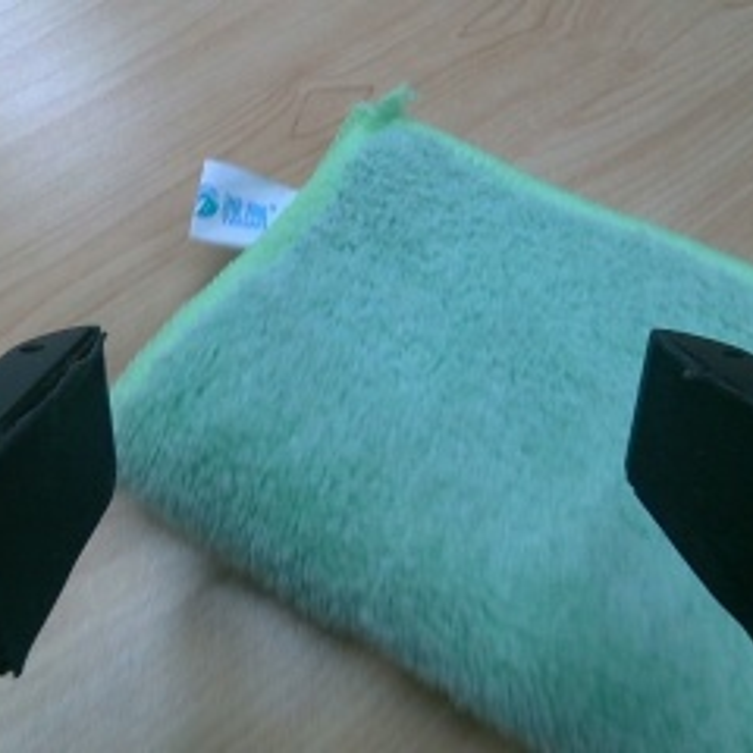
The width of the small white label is 20mm.
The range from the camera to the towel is 155mm.
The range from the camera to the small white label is 175mm.
